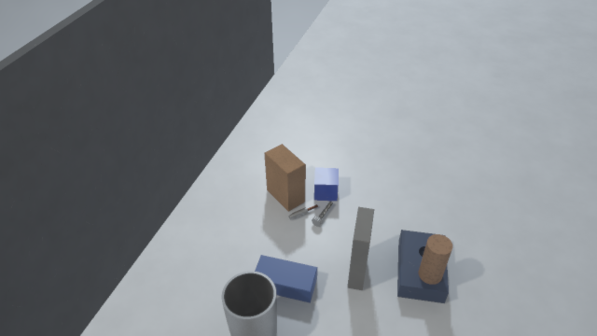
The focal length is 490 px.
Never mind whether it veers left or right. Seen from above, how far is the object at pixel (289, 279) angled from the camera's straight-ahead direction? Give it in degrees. 75
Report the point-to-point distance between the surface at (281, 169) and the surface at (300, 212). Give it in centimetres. 7.3
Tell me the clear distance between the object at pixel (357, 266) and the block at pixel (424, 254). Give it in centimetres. 4.0
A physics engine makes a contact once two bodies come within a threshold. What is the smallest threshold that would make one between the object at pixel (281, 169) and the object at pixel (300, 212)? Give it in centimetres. 0.9
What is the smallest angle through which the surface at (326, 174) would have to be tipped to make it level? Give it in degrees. 0
